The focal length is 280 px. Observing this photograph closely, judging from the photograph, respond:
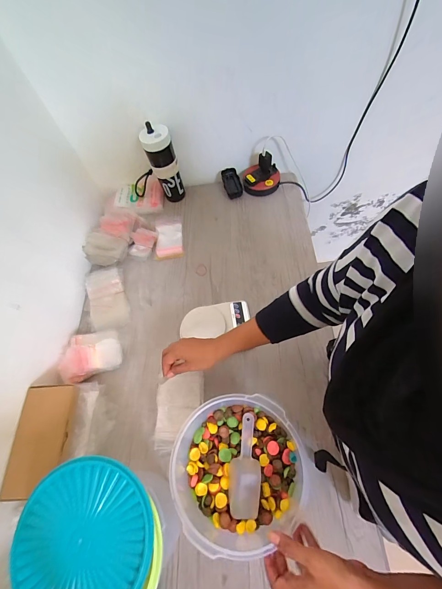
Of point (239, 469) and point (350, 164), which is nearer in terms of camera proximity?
point (239, 469)

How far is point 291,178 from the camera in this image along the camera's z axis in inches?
40.14

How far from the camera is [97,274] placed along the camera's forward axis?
0.837 meters

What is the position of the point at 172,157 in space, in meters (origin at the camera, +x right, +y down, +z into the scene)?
(-0.146, -0.408, 0.837)

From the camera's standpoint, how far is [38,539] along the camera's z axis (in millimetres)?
419

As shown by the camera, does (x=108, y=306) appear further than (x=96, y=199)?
No

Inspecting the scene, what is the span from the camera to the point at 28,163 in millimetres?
840

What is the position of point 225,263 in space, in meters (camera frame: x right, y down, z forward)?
(0.014, -0.091, 0.828)

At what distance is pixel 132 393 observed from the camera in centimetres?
68.1

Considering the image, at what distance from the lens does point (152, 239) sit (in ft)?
2.849

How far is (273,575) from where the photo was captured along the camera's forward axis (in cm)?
38.2

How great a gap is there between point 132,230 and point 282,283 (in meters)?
0.470

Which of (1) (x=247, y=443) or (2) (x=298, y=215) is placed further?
(2) (x=298, y=215)

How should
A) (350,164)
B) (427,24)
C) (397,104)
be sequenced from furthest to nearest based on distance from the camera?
(350,164)
(397,104)
(427,24)

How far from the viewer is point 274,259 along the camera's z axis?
82.7cm

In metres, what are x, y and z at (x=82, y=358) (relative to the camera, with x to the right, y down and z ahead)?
(-0.341, 0.158, 0.686)

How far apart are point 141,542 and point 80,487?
0.123m

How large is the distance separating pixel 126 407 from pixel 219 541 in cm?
34.1

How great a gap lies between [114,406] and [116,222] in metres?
0.518

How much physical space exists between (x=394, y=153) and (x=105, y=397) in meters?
1.201

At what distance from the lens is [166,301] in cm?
78.9

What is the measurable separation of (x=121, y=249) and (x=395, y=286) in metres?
0.755

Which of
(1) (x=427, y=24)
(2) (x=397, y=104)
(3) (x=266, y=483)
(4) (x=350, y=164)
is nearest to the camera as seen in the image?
(3) (x=266, y=483)
